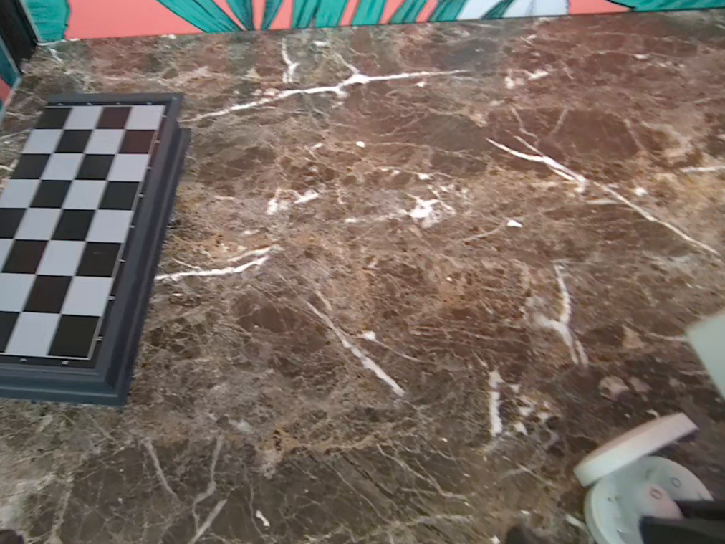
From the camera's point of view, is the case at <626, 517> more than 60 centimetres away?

No.

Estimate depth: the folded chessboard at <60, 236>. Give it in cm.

30.5 centimetres.

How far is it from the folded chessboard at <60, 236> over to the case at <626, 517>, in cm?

36.6 centimetres.

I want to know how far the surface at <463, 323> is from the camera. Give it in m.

0.343 metres.

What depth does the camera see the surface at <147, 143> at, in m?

0.361 metres.

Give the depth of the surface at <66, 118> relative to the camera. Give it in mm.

369 millimetres.

